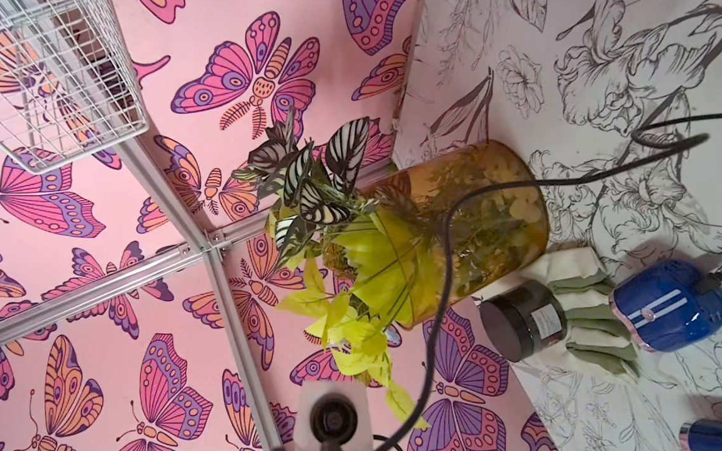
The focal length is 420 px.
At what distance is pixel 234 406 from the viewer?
72.0 cm

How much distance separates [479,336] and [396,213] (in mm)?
425

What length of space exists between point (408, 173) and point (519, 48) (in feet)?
0.495

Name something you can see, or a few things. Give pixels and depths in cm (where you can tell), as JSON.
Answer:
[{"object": "black cable", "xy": [442, 308]}, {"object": "blue electric shaver", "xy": [668, 304], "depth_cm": 33.3}]

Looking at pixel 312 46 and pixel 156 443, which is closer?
pixel 312 46

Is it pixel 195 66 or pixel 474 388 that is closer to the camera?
pixel 195 66

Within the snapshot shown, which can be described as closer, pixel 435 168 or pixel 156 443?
pixel 435 168

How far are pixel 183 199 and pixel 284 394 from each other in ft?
1.190

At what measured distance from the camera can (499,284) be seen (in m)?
0.578

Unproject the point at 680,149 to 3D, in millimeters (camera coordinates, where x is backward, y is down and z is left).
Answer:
(-316, -47, -210)

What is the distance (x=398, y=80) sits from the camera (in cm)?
69.3

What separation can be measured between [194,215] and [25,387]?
436 millimetres

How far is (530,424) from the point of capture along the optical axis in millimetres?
736

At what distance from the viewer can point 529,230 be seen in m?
0.470

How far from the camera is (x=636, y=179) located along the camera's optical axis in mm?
355

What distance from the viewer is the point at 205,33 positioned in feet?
1.513

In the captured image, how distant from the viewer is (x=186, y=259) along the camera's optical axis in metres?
0.786

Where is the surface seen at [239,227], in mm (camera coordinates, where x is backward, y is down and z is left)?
(-816, 4, 243)
